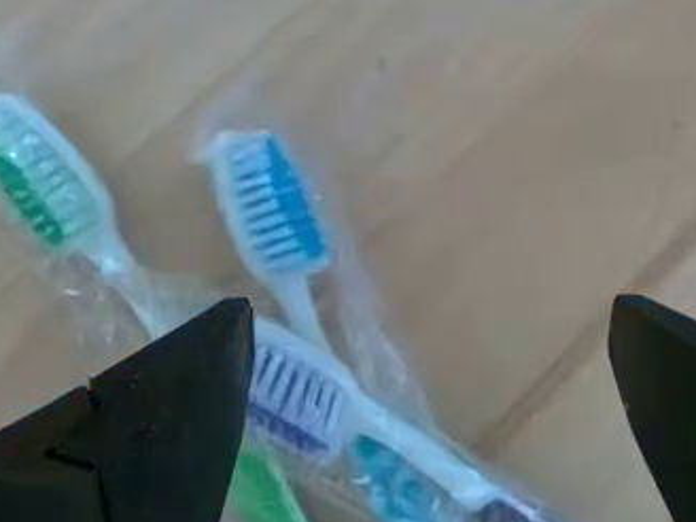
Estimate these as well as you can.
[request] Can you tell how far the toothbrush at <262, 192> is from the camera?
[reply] 12.8 cm.
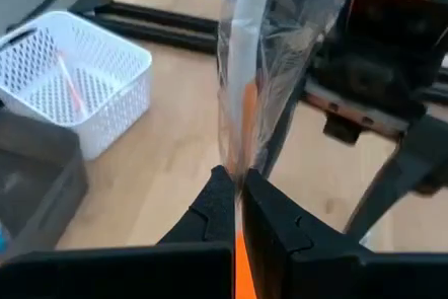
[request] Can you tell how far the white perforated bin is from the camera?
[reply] 48.9 cm.
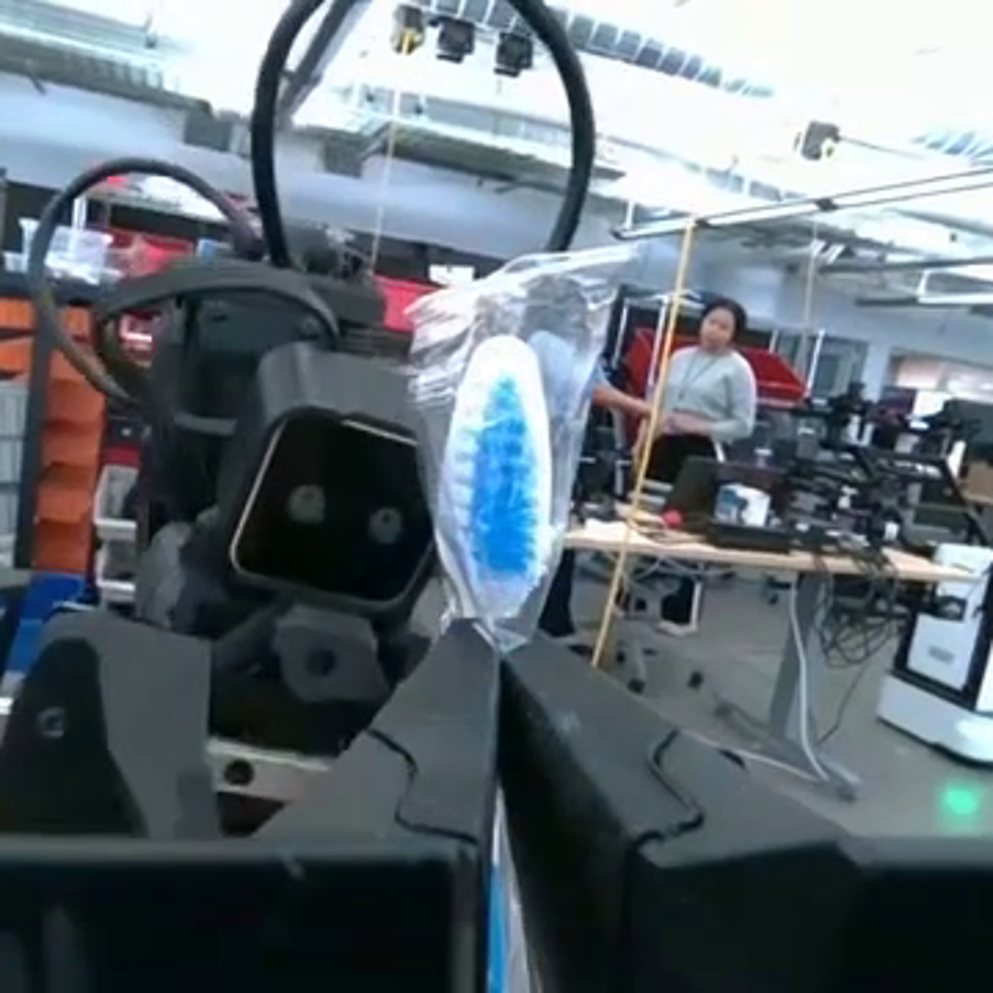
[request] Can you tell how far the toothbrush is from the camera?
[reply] 10.4 cm.
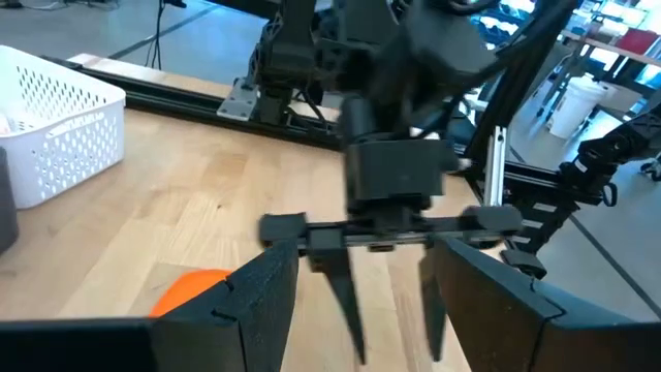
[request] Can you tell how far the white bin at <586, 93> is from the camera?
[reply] 339.5 cm.
